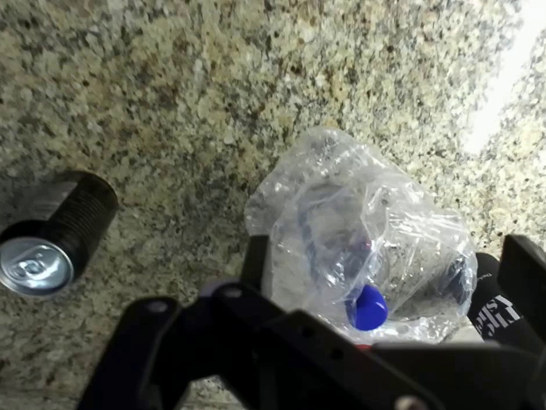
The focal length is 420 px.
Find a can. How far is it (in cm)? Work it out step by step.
Position in the image: (83, 215)
Edge pixels: (11, 290), (102, 178)
Size in the image = sqrt((102 - 11)^2 + (290 - 178)^2) = 144 px
Actual size: about 12.6 cm
Distance from the camera = focal length * actual size / size in the image = 420 * 12.6 / 144 = 36.8 cm
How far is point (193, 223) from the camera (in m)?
0.455
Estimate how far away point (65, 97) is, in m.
0.378
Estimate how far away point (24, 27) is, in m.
0.349
